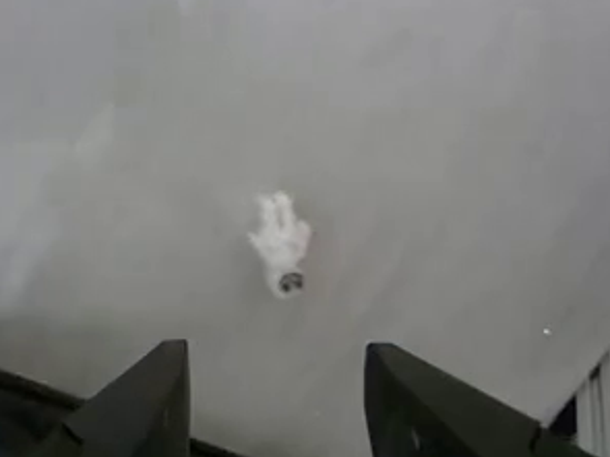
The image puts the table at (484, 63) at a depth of 235 millimetres.
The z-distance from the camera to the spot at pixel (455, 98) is 236 millimetres.
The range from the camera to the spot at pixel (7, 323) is 205 millimetres.
